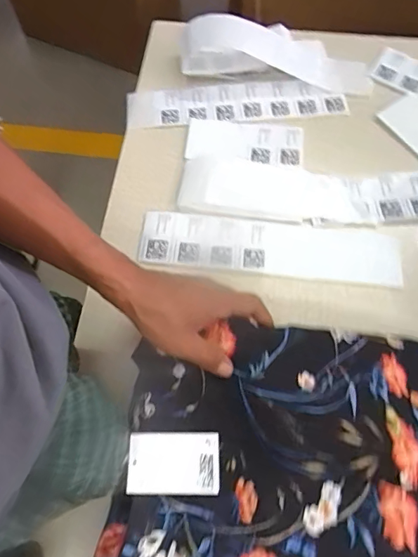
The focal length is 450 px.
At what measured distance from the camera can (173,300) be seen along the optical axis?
37.9 centimetres

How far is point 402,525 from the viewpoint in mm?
375

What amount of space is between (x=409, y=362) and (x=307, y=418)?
11.7 cm

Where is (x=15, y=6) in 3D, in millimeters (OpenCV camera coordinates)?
(-700, -985, 1536)

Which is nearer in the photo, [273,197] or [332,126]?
[273,197]

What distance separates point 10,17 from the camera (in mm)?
1568

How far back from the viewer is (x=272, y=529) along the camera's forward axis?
14.64 inches

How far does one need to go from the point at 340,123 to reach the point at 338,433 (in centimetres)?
39.8

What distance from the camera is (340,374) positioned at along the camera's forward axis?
1.353 ft

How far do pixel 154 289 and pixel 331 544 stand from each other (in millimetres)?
245

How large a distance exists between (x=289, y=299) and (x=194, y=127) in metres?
0.261

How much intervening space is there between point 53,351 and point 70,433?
0.199 feet

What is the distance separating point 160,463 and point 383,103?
0.523 meters

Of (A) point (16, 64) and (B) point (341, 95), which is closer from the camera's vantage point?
(B) point (341, 95)

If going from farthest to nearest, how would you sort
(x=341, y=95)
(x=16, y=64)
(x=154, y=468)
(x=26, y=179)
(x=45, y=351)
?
(x=16, y=64) > (x=341, y=95) > (x=154, y=468) > (x=26, y=179) > (x=45, y=351)

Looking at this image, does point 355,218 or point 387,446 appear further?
point 355,218

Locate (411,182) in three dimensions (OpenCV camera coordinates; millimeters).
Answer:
(248, -118, 548)

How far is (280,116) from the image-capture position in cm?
58.7

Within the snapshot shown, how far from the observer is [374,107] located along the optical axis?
0.600 meters

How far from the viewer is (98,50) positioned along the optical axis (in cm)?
152.9

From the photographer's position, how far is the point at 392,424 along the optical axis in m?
0.402

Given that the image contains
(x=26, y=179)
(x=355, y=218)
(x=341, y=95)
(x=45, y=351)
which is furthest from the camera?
(x=341, y=95)

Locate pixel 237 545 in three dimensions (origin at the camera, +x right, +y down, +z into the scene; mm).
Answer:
(22, 212, 371)
